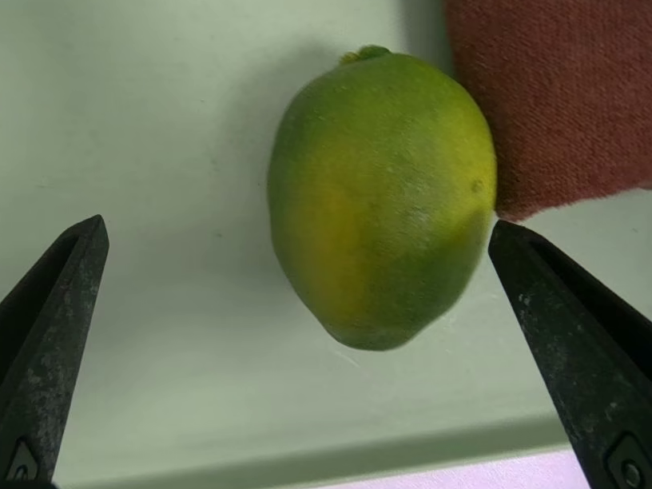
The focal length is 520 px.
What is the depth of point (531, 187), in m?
0.138
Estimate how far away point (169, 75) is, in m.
0.185
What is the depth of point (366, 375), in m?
0.195
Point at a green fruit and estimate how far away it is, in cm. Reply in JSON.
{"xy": [382, 199], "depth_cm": 12.5}
